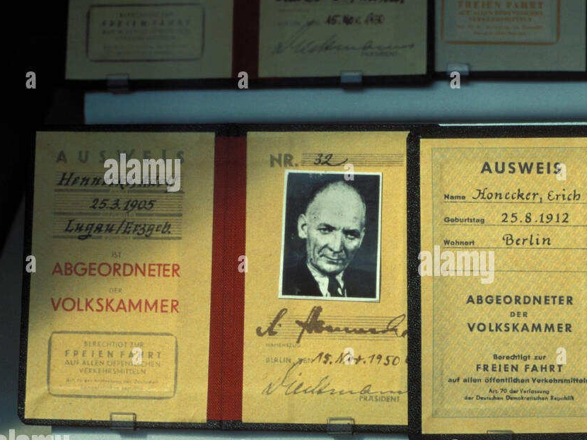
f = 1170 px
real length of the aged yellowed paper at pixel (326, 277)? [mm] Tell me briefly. Roughly 102 millimeters.
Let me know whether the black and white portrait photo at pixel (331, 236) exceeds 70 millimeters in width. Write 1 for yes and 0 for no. 0
